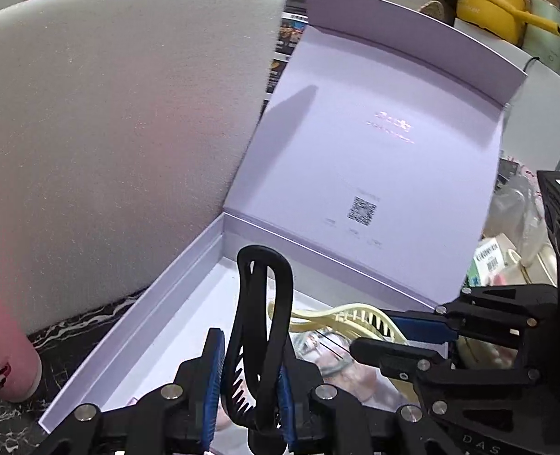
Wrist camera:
Input: Need the farther of the surface at (378,112) and the cream clip seen at (345,317) from the camera.
Output: surface at (378,112)
Input: Which one is farther, camera-wise: the white foam board seen at (74,136) or the open lilac box seen at (135,339)?
Output: open lilac box
Input: Which of the surface at (288,64) and the surface at (128,33) is at the front, depth-wise?
Output: surface at (128,33)
Input: For this image, is the surface at (380,316) less than 40 cm away from the camera? Return a boolean.
Output: true
Input: The surface at (98,289) or the surface at (371,135), which one's closer?
Output: surface at (98,289)
Input: Range to the surface at (80,188), in cm? No need to be exact.
Output: 15
